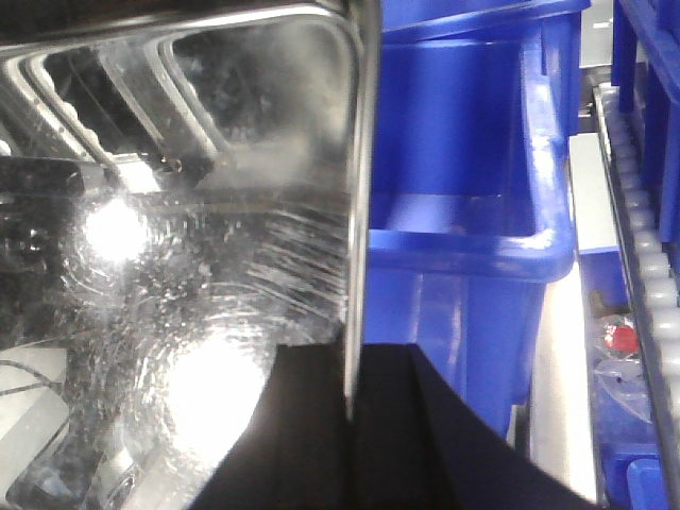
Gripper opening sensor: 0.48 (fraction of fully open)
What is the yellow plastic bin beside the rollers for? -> The plastic bin beside the rollers is blue, not yellow, and the picture doesn't show what it is for.
Check whether the point at column 655, row 116 lies at a greater depth than the point at column 50, row 424. -> yep
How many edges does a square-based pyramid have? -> A square-based pyramid has eight edges.
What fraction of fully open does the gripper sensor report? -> The gripper sensor reports an opening of 0.48 of fully open.
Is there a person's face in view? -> No, no face can be seen in the picture.
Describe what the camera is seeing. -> A clear, shiny container fills the left side, with a dark blurry shape at the bottom, blue plastic bins behind, and a strip of pale rollers on the right.
